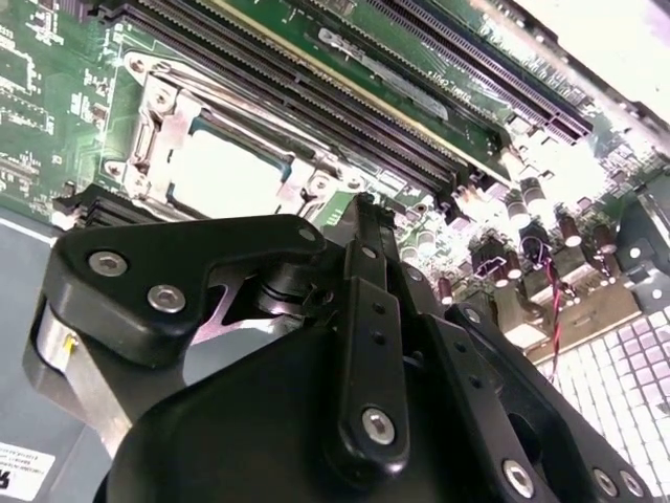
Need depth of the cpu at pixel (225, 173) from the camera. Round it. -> 0.17 meters
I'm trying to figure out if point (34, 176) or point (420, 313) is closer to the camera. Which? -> Point (420, 313)
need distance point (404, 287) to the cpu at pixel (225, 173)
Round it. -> 0.10 meters
